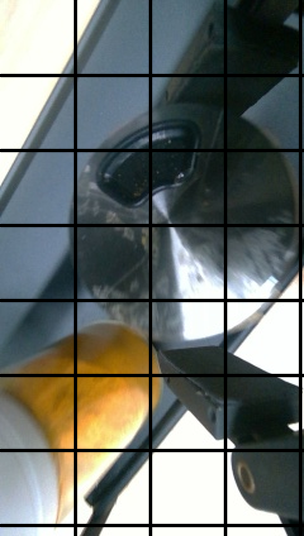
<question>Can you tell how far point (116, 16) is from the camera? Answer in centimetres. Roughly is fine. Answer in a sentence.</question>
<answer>Along the camera's viewing axis, point (116, 16) is 22 cm out.</answer>
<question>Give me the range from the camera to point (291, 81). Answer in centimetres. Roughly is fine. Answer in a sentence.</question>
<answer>The camera is separated from point (291, 81) by 18 cm.</answer>
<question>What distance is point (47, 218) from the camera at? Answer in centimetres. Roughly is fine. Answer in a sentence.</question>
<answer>Relative to the camera, point (47, 218) sits at a depth of 24 cm.</answer>
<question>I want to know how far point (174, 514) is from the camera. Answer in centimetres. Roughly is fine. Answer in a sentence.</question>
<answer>The camera sees point (174, 514) at a depth of 20 cm.</answer>
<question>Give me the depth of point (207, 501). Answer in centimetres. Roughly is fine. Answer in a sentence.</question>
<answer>In camera coordinates, point (207, 501) has a depth of 20 cm.</answer>
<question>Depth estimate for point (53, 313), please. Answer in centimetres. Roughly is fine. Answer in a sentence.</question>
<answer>Seen from the camera, point (53, 313) lies at a depth of 24 cm.</answer>
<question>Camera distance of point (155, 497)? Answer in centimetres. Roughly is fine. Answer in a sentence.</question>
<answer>Point (155, 497) lies at roughly 21 cm from the camera.</answer>
